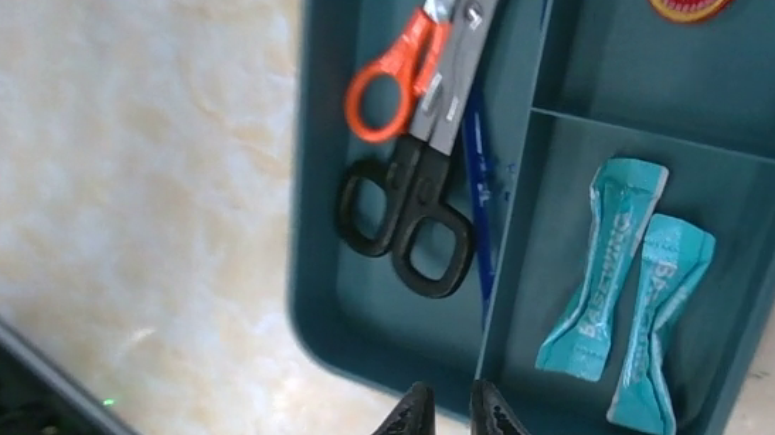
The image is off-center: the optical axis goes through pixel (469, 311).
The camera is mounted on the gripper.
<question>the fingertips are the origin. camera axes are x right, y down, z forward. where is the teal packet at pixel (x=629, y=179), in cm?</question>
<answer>5.3, -6.1, 4.0</answer>
